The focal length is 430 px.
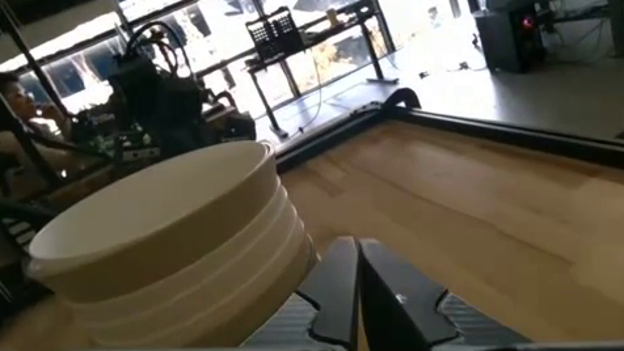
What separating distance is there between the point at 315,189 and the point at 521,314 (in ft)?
1.30

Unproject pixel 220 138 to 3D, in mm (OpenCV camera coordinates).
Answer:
(-128, -53, 615)

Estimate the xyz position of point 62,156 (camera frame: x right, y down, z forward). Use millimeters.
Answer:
(-1047, -79, 1827)

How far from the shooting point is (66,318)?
59.3 centimetres

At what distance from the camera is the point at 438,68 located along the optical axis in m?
4.26

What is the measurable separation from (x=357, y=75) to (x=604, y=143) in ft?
14.31

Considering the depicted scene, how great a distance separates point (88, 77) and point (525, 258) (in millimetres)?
4771

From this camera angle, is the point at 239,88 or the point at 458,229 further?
the point at 239,88

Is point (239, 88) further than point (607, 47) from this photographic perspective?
Yes

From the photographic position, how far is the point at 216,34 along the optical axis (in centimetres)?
438.7

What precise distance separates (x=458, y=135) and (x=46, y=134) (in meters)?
1.84

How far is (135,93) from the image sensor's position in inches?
22.21

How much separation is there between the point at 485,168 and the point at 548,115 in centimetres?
239.1

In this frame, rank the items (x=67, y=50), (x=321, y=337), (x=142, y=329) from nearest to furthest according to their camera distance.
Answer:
(x=321, y=337), (x=142, y=329), (x=67, y=50)

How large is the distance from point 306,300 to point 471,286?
300 millimetres

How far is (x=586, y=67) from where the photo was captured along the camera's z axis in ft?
9.62

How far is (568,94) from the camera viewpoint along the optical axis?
265.4cm

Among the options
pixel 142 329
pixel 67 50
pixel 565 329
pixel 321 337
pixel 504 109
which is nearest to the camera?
pixel 321 337

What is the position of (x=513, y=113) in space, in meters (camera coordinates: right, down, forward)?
(1.315, -0.406, 2.762)

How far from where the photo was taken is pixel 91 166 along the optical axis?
5.953 ft

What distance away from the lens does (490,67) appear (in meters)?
3.65

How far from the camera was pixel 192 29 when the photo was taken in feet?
14.29

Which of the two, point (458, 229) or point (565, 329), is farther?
point (458, 229)
